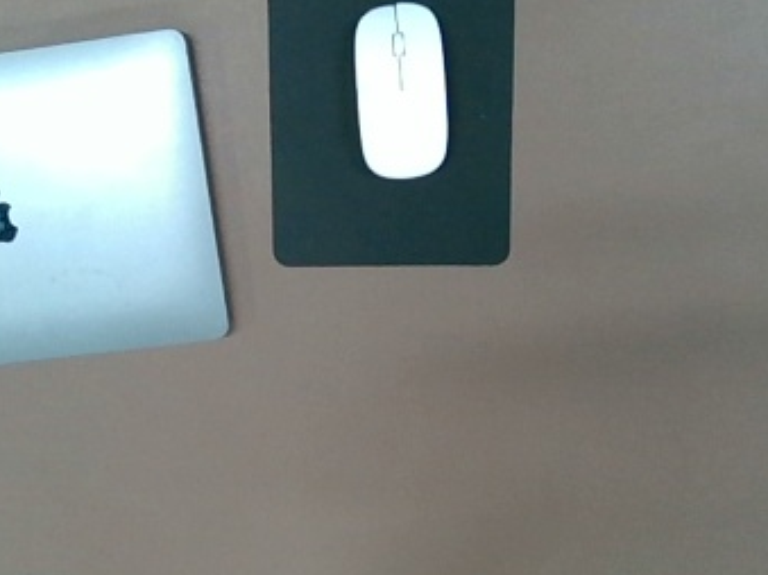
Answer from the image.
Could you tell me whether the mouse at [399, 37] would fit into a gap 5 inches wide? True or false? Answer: True.
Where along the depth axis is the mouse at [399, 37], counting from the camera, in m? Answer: It's roughly 0.568 metres from the lens.
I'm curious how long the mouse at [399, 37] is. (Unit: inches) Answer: Approximately 4.5 inches.
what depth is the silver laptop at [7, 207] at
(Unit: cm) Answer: I'd estimate 60.4 centimetres.
